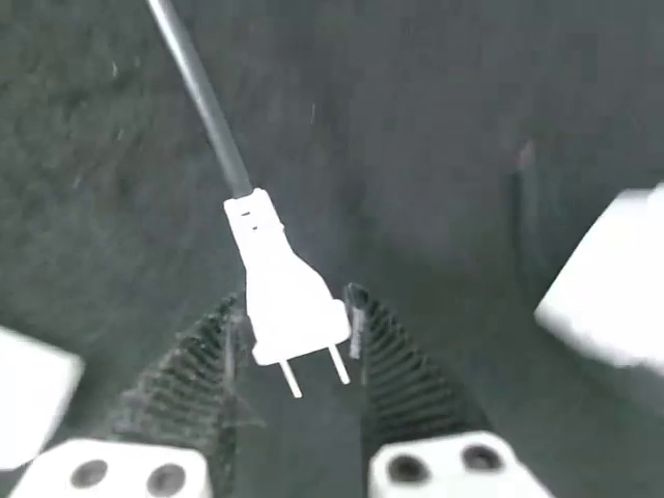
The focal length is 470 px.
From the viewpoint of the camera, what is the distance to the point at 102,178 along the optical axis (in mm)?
142

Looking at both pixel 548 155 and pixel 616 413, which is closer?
pixel 548 155

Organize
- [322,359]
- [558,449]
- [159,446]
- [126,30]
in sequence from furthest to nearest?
[558,449], [322,359], [126,30], [159,446]

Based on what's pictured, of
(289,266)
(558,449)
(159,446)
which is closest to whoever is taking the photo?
(159,446)

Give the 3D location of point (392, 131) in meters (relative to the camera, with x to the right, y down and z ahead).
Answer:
(0.022, -0.036, 0.153)

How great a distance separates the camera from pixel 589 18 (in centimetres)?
15.9

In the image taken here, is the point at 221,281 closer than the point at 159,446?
No

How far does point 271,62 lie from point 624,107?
4.85 inches

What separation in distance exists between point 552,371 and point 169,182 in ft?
0.497

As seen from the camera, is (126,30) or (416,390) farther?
(126,30)

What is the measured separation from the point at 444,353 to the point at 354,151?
0.078m

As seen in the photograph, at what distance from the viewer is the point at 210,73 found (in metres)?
0.142

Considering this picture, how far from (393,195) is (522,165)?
0.152 feet

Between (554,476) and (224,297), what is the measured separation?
14.5 cm

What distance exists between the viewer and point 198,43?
14.0 centimetres

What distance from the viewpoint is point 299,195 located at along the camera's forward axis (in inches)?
5.98

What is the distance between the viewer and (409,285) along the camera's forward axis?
16.2cm

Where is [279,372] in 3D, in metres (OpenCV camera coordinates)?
(-0.016, 0.044, 0.160)

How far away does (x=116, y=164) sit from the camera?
142mm

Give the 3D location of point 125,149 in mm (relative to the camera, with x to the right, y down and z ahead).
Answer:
(-60, -28, 141)

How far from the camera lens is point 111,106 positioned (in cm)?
13.9

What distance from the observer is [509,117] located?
0.522 feet
